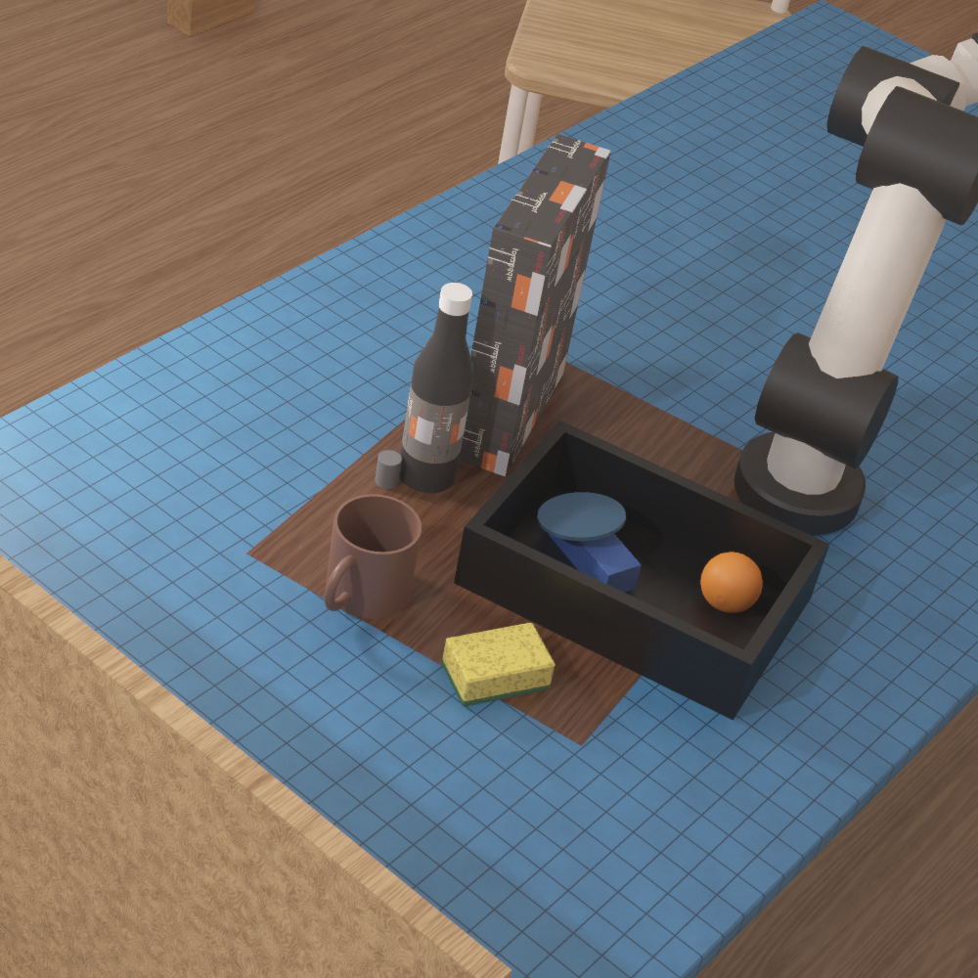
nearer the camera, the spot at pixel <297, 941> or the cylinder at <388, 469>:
the spot at pixel <297, 941>
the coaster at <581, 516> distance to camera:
6.4 feet
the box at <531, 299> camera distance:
6.3 feet
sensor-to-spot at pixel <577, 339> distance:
7.4 feet
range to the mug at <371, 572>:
6.1 feet
